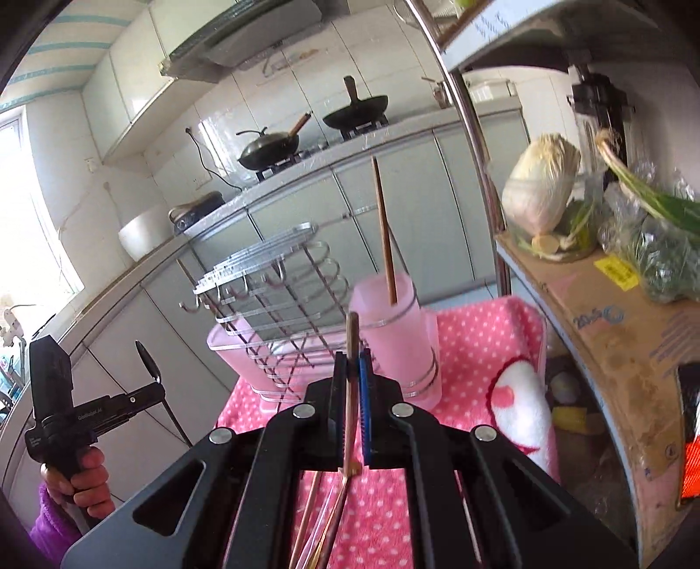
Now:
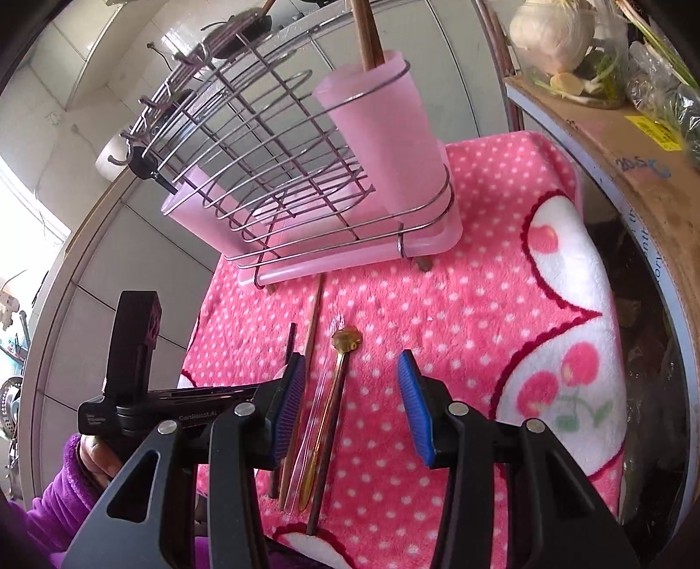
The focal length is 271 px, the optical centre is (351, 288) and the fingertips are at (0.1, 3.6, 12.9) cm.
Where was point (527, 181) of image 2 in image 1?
[498, 349]
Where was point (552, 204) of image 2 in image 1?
[514, 368]
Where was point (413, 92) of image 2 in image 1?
[417, 315]
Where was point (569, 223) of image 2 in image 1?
[525, 384]
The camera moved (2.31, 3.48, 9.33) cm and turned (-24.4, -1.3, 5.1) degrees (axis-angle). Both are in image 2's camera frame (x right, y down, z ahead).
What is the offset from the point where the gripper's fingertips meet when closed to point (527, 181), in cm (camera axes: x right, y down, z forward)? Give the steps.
Same point in image 1: (498, 349)
Lens distortion: too large to triangulate
Estimated depth ≈ 20.7 cm
Right of the camera ≈ 17.3 cm
Down from the camera ≈ -10.5 cm
Offset = (right, down, depth) − fingertips = (17.3, -10.5, 20.7) − (0.1, 3.6, 12.9) = (17.2, -14.1, 7.8) cm
Would closing now pinch that exact spot? no
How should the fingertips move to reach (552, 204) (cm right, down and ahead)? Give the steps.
Same point in image 1: (514, 368)
Lens distortion: too large to triangulate
Estimated depth ≈ 18.1 cm
Right of the camera ≈ 17.9 cm
Down from the camera ≈ -7.5 cm
Offset = (right, down, depth) − fingertips = (17.9, -7.5, 18.1) − (0.1, 3.6, 12.9) = (17.8, -11.1, 5.2) cm
Would closing now pinch that exact spot? no
